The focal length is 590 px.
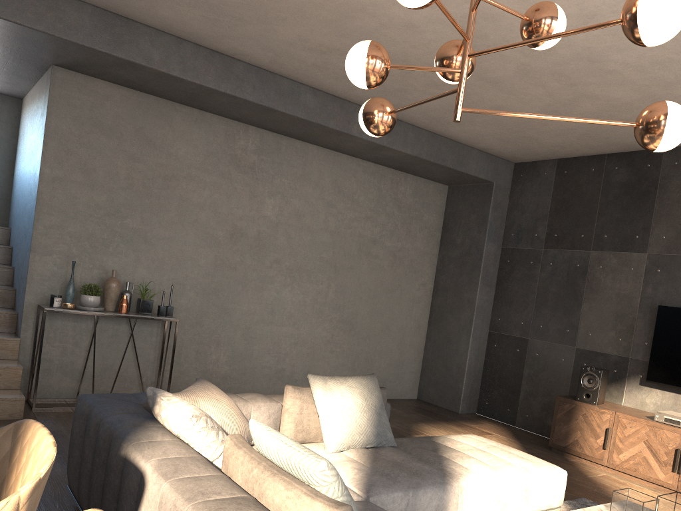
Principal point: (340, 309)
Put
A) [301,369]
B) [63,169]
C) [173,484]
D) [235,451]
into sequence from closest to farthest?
[173,484] < [235,451] < [63,169] < [301,369]

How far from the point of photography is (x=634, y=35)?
1.84 metres

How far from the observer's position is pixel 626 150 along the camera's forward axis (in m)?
5.87

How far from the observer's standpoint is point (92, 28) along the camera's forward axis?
4205mm

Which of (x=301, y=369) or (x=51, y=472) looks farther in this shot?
(x=301, y=369)

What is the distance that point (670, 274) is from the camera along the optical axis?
5.47 meters

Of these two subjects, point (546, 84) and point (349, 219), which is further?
point (349, 219)

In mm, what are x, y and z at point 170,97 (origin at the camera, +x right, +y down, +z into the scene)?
(-1506, -1877, 5205)

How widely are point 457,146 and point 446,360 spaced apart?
8.36 ft

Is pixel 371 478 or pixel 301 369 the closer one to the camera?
pixel 371 478

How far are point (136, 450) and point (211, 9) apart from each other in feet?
10.1

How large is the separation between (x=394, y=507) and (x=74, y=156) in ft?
12.8

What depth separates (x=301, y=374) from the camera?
21.3ft

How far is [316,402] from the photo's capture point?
350 centimetres

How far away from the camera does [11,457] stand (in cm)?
166

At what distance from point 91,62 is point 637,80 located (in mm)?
4053

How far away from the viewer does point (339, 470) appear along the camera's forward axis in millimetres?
3153

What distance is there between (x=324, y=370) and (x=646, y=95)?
4.07 m

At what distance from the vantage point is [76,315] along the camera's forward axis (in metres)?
5.07

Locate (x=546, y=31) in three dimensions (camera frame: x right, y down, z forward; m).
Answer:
(0.87, -1.17, 2.48)

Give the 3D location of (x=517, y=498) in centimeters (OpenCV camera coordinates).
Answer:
(106, 114, 354)

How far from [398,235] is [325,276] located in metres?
1.14

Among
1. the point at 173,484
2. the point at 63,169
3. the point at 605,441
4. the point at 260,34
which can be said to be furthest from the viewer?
the point at 605,441
